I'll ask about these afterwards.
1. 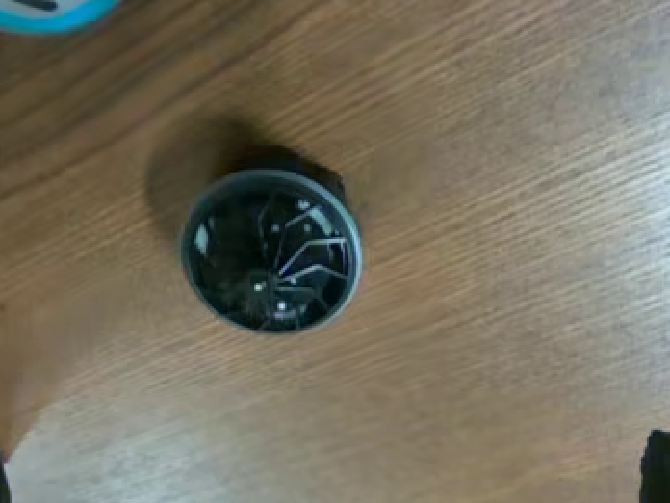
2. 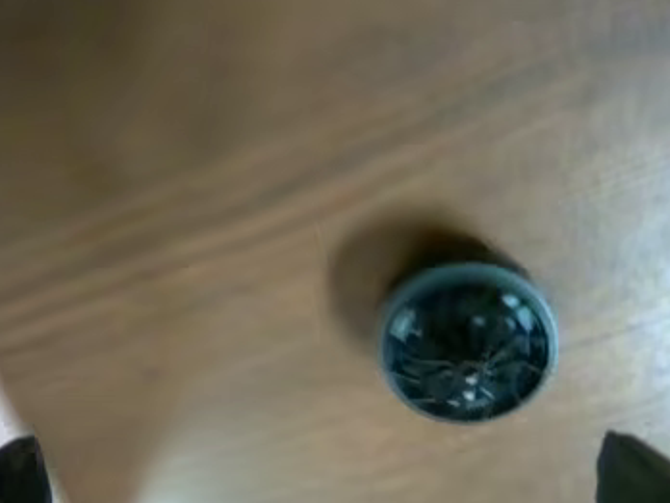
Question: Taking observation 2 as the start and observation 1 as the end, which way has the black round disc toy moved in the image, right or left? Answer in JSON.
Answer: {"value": "left"}

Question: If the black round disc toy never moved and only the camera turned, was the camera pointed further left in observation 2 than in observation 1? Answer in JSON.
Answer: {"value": "yes"}

